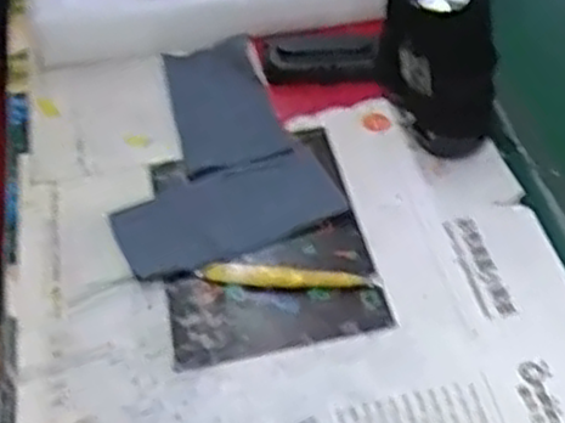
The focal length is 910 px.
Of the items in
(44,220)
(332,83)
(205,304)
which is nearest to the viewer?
(205,304)

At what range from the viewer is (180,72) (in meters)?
0.82

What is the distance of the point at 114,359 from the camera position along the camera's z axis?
1.992 feet

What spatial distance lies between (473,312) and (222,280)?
0.17 m

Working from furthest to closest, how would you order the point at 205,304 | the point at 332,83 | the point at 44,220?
1. the point at 332,83
2. the point at 44,220
3. the point at 205,304

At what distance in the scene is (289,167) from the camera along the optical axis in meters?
0.72

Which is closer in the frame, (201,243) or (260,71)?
(201,243)

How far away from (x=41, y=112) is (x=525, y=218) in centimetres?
42.0

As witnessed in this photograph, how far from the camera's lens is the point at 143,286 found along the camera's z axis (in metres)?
0.65

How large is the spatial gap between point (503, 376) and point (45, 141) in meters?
0.42

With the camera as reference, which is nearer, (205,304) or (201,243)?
(205,304)

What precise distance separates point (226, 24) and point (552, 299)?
41.8 cm

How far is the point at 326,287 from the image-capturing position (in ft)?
2.08

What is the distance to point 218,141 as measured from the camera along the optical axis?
29.22 inches

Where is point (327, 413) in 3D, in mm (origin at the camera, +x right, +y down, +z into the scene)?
(28, 124, 569)

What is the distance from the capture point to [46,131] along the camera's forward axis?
787 millimetres

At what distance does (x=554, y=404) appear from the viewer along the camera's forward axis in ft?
1.84

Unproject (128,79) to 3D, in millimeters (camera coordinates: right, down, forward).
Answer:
(-135, -117, 818)

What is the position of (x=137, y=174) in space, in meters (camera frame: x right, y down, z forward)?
(-0.113, -0.030, 0.736)

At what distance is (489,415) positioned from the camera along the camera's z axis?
0.56 meters

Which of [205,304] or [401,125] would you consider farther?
[401,125]

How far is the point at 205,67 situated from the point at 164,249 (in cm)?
19.8

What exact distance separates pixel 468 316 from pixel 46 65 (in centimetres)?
45.4
